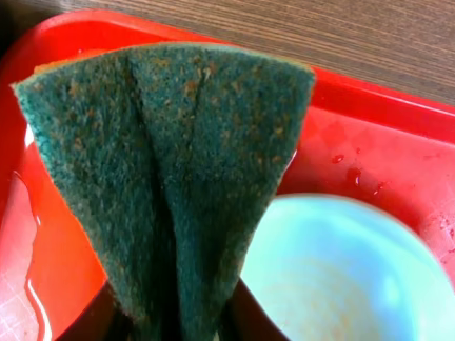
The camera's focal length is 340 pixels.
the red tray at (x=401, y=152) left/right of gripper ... Right.
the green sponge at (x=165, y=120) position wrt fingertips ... 0.002 m left, 0.045 m up, 0.000 m back.
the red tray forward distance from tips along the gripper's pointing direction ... 0.097 m.
